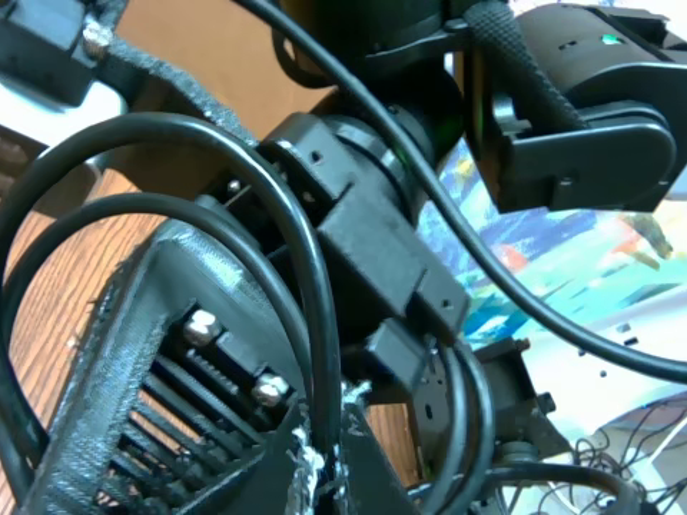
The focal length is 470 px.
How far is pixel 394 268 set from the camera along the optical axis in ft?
0.339

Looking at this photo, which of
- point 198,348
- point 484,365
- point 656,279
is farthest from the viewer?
point 656,279

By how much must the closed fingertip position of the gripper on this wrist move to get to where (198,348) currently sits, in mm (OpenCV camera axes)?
(-29, -14, 5)

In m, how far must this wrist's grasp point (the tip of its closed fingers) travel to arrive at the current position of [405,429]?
0.400

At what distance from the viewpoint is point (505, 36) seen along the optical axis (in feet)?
0.479

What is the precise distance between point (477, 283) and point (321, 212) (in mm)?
997

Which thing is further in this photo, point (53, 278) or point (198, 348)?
point (53, 278)

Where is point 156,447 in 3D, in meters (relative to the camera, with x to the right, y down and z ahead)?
(-0.038, 0.039, 0.094)

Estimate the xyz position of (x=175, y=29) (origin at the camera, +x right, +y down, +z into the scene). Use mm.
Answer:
(-240, -325, 653)

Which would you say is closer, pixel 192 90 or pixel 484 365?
pixel 192 90

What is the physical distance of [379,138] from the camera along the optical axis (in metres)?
0.147

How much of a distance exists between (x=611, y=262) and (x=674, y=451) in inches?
23.99

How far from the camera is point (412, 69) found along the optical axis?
157mm

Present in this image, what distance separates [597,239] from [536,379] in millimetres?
794

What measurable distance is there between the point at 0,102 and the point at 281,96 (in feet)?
2.226

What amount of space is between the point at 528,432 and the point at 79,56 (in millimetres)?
321

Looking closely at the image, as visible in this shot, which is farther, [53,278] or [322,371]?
[53,278]

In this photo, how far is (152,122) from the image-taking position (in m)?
0.088

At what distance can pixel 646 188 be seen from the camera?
0.166 meters

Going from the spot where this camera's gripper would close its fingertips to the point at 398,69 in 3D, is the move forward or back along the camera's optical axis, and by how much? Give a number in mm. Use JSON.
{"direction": "forward", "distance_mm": 58}

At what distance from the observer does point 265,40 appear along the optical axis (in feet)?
2.211

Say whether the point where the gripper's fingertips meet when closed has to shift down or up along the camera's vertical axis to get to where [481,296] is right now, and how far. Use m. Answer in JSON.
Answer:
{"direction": "down", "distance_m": 0.057}

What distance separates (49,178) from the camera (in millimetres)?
94

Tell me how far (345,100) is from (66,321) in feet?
1.381

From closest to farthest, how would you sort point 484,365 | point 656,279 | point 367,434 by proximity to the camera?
point 367,434 → point 484,365 → point 656,279

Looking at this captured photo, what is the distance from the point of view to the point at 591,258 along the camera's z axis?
1033 millimetres

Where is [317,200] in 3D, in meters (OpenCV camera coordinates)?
(-0.006, -0.012, 0.099)
